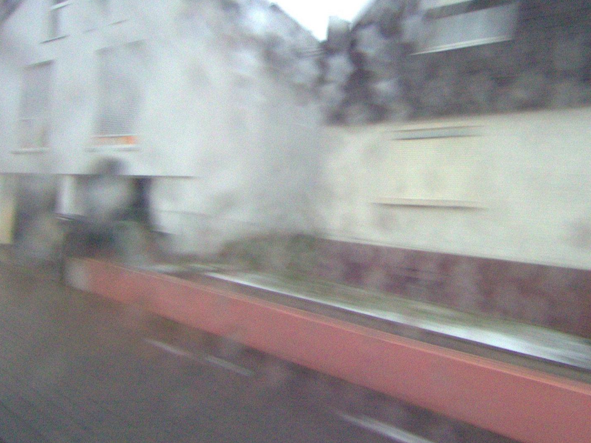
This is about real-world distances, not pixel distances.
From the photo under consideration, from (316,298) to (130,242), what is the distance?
3841 mm

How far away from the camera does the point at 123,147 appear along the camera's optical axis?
32.0 feet

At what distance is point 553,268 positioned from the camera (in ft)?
17.9

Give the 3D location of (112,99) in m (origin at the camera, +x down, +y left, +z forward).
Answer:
(-2.69, 4.20, 10.05)

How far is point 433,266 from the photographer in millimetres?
6530

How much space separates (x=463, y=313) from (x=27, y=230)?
12774 millimetres

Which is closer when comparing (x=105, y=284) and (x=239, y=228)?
(x=105, y=284)

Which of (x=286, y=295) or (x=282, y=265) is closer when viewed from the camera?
(x=286, y=295)

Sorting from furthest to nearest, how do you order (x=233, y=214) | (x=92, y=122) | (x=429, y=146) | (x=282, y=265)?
(x=92, y=122), (x=233, y=214), (x=282, y=265), (x=429, y=146)

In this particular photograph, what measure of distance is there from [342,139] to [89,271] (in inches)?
187

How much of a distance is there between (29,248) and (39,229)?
658mm

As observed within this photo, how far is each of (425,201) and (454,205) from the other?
519mm

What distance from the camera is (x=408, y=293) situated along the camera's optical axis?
22.6ft

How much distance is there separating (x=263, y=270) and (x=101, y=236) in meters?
2.64

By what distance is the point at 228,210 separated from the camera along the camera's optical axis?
29.6ft

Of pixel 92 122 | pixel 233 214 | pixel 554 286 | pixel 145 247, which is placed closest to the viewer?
pixel 554 286

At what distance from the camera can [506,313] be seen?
573 centimetres

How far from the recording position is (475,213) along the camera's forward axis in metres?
6.21

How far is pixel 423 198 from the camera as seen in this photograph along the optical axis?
22.2ft

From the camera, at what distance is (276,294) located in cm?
534

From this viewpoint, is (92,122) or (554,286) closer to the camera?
(554,286)

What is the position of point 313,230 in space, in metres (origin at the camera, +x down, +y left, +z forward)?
(0.24, -0.53, 11.85)

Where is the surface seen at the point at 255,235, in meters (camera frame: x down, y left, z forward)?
(0.32, 0.92, 9.78)
